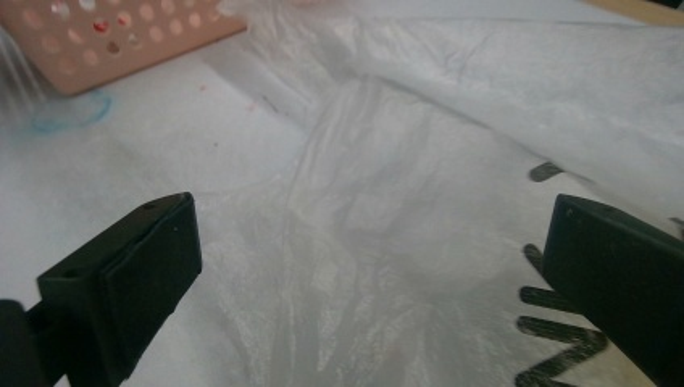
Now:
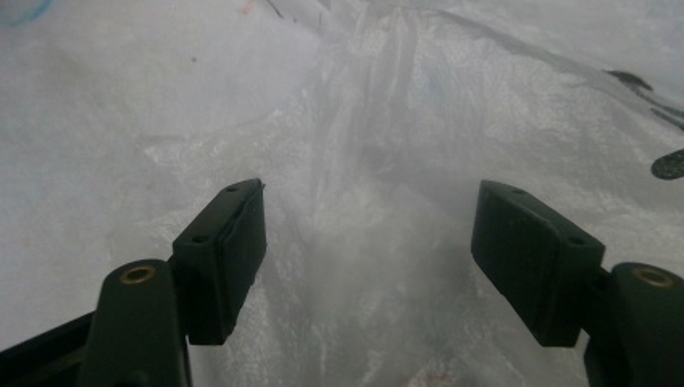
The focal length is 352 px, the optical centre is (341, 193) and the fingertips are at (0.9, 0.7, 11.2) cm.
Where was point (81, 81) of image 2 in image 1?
[135, 163]
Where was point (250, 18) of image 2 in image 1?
[255, 114]
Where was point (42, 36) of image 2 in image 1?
[105, 132]
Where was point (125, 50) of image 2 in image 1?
[165, 140]
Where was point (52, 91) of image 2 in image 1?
[114, 170]
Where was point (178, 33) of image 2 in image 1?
[203, 126]
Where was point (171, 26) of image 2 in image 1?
[198, 122]
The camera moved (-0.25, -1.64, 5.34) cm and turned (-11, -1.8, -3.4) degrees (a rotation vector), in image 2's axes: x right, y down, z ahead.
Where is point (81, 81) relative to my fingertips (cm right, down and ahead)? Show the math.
Match in image 1: (135, 163)
Lens distortion: small
With the camera's turn undone = (135, 163) rotated by (11, 1.8, 3.4) degrees = (146, 82)
Parallax in x = 146 − 81 = 65 px
Pixels from centre = 146 − 341 = -195 px
Depth = (focal length × move right − pixels from centre × move ahead) / parallax = (352 × (-0.25) − (-195) × 5.34) / 65 = (-88 − (-1041.3)) / 65 = 953.3 / 65 = 14.7 cm
Right of the camera = (x − centre x) × depth / focal length = (81 − 341) × 14.7 / 352 = -10.9 cm
Down from the camera = (y − centre y) × depth / focal length = (81 − 193) × 14.7 / 352 = -4.7 cm
From the fingertips = (right, down, depth) − fingertips = (-10.9, -4.7, 14.7) − (0.9, 0.7, 11.2) = (-11.8, -5.4, 3.5) cm
Between the fingers? no
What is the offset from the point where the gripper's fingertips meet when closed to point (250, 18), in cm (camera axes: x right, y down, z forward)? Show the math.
Match in image 1: (255, 114)
Lens distortion: small
With the camera's turn undone = (255, 114) rotated by (11, 1.8, 3.4) degrees = (269, 35)
Parallax in x = 269 − 250 = 19 px
Pixels from centre = 269 − 341 = -72 px
Depth = (focal length × move right − pixels from centre × move ahead) / parallax = (352 × (-0.25) − (-72) × 5.34) / 19 = (-88 − (-384.48)) / 19 = 296.48 / 19 = 15.6 cm
Right of the camera = (x − centre x) × depth / focal length = (250 − 341) × 15.6 / 352 = -4.0 cm
Down from the camera = (y − centre y) × depth / focal length = (18 − 193) × 15.6 / 352 = -7.8 cm
From the fingertips = (right, down, depth) − fingertips = (-4.0, -7.8, 15.6) − (0.9, 0.7, 11.2) = (-4.9, -8.5, 4.4) cm
Between the fingers? no
